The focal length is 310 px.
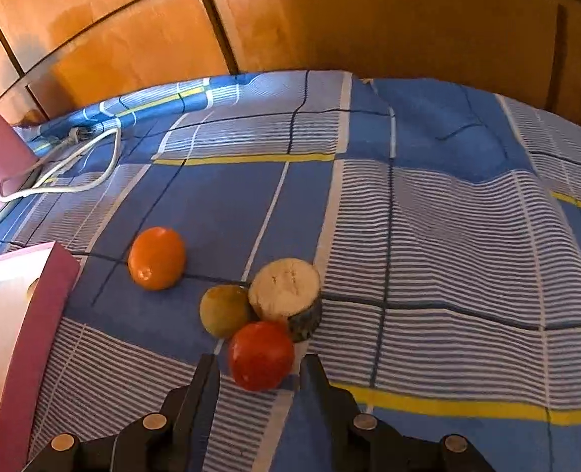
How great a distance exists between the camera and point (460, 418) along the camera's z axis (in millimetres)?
100

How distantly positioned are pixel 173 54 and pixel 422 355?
1.318 feet

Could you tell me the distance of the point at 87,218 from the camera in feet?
0.78

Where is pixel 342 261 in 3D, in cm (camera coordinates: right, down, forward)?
(2.8, 1.4, 16.6)

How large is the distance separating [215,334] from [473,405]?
12.4cm

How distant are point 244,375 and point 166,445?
5.8 centimetres

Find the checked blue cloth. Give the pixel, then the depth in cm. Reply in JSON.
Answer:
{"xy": [442, 241], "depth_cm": 16.1}

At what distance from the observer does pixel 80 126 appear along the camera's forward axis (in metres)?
0.40

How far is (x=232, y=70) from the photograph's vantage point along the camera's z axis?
13.36 inches

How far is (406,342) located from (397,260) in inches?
1.79

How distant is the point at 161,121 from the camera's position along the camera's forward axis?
12.55 inches

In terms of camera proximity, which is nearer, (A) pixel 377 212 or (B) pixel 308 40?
(A) pixel 377 212

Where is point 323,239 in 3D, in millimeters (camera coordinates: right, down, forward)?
(19, 2, 179)

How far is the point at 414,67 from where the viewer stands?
0.29m

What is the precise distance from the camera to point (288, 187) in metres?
0.21

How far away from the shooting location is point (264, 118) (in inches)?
10.07

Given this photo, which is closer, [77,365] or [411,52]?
[77,365]

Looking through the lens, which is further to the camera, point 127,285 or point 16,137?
point 16,137
